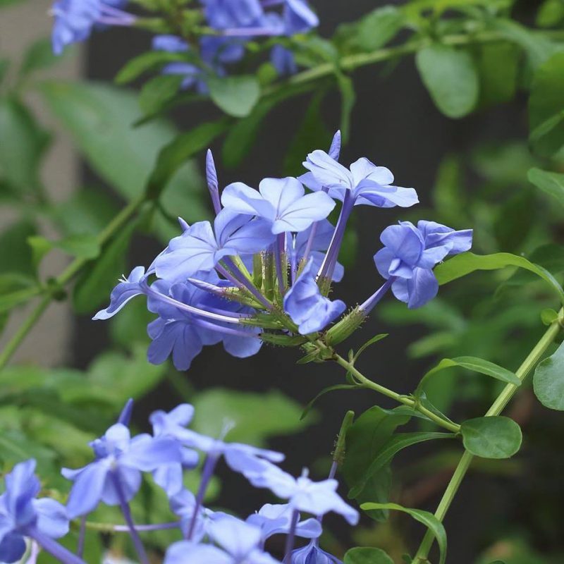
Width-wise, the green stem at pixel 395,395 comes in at 0.2 centimeters.
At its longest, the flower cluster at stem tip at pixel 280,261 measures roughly 8.6 centimeters.
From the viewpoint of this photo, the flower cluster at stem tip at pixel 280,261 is 28.7 centimeters away.
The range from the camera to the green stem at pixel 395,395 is 30.1 centimeters.
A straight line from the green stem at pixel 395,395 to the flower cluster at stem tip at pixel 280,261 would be 4.3 centimeters long.
